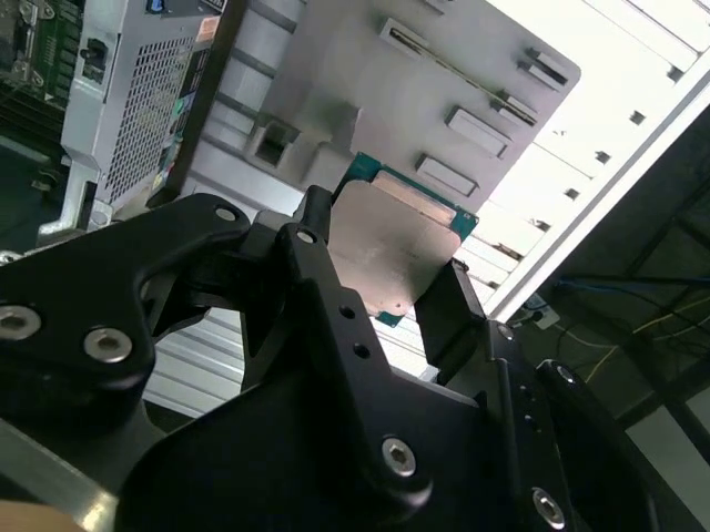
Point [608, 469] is 33.3cm above the table.
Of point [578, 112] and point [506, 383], point [578, 112] is lower.
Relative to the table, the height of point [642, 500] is 34.1cm.
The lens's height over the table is 39.0cm.
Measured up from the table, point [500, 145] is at 1.5cm.
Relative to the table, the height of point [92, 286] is 33.6cm.
